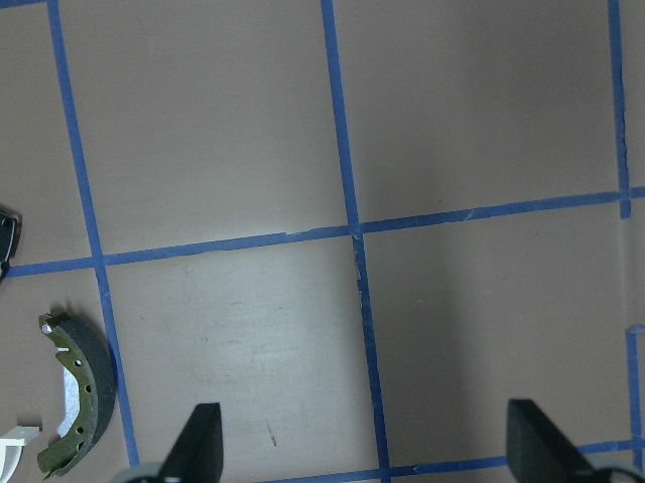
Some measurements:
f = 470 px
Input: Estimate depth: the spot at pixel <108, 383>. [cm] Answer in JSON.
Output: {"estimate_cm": 43.3}
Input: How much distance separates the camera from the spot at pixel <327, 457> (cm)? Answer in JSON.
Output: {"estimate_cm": 45.0}
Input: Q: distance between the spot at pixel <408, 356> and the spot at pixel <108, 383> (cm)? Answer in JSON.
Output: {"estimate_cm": 28.0}
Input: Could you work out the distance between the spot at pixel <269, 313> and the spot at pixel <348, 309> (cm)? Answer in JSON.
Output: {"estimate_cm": 7.3}
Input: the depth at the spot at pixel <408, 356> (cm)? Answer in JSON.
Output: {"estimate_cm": 43.7}
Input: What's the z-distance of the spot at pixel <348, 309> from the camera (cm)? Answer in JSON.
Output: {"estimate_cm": 43.3}
